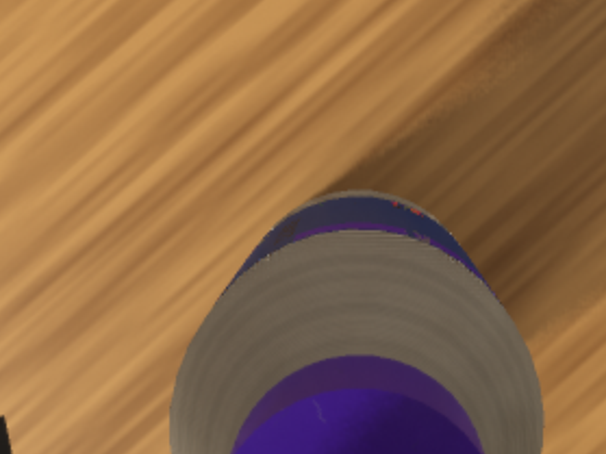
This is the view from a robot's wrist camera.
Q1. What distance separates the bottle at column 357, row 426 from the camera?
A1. 0.10 m.

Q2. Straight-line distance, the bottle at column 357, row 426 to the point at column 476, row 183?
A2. 0.11 m.

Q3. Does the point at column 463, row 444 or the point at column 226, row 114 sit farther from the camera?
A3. The point at column 226, row 114.

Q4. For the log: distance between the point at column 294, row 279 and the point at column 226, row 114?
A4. 0.08 m.

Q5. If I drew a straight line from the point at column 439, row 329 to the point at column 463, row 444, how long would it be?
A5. 0.02 m.

